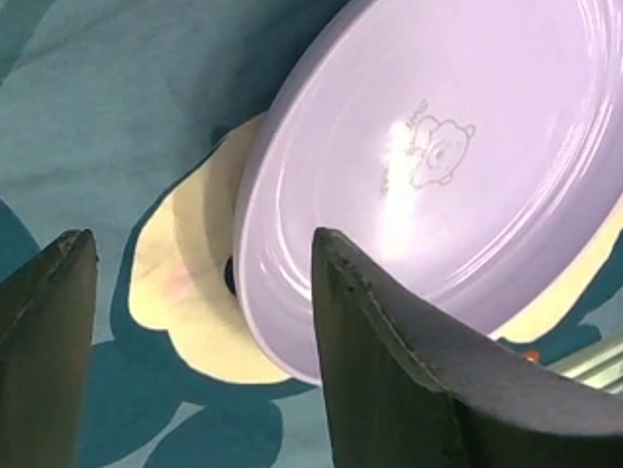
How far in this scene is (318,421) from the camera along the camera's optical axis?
379mm

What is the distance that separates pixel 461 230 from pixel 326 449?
0.133m

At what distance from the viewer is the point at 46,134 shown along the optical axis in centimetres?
20.9

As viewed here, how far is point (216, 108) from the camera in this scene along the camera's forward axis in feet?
0.778

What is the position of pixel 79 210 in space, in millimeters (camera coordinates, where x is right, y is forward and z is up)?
(-72, 231, 7)

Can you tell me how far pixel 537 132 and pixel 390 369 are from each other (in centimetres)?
26.2

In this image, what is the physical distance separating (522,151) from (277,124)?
0.490ft

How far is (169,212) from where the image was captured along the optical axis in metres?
0.251

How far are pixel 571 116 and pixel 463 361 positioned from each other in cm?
26.9

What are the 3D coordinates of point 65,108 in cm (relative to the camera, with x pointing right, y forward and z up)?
(-7.0, 20.8, 3.5)

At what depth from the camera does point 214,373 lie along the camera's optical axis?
0.315m

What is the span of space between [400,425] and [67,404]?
57 mm

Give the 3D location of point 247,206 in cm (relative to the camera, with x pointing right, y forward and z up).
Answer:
(-1.9, 23.2, 0.8)

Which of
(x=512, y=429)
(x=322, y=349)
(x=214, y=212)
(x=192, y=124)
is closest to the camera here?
(x=512, y=429)

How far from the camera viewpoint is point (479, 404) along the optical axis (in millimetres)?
72

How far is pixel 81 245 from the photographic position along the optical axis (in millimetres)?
133

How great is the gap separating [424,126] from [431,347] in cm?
20.9

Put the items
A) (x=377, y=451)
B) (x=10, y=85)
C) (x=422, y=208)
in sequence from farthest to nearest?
(x=422, y=208) > (x=10, y=85) > (x=377, y=451)

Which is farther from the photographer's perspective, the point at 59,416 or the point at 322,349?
the point at 322,349

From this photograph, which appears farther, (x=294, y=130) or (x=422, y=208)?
(x=422, y=208)

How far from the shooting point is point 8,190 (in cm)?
21.3

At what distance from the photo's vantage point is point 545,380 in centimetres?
8.4

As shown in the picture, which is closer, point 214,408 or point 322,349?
point 322,349
